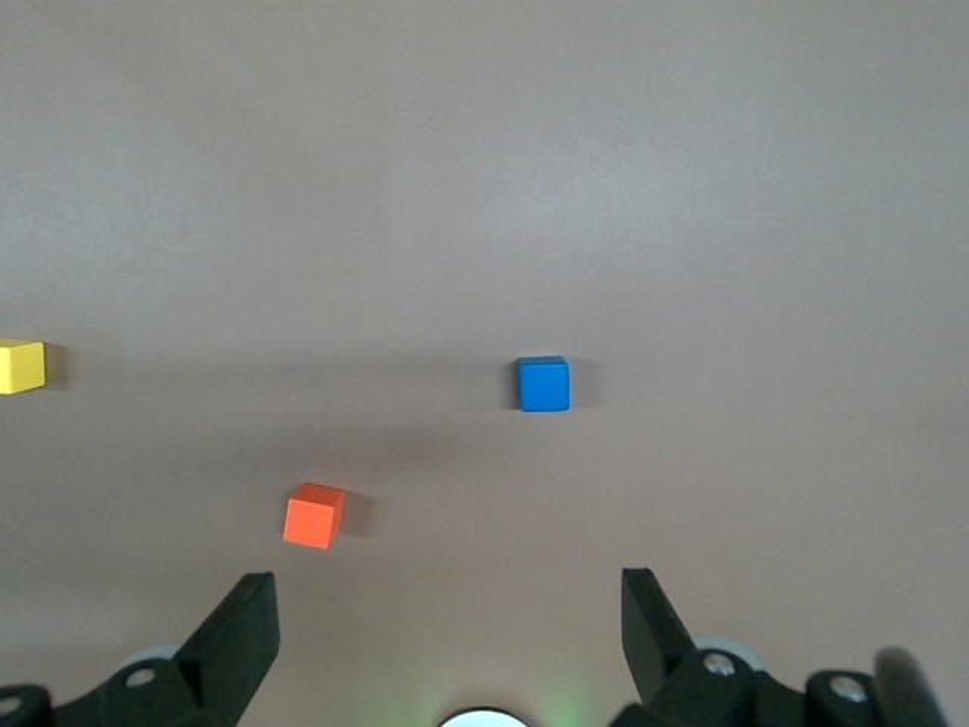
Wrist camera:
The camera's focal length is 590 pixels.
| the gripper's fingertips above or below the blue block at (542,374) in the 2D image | below |
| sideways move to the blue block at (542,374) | 70 mm right |
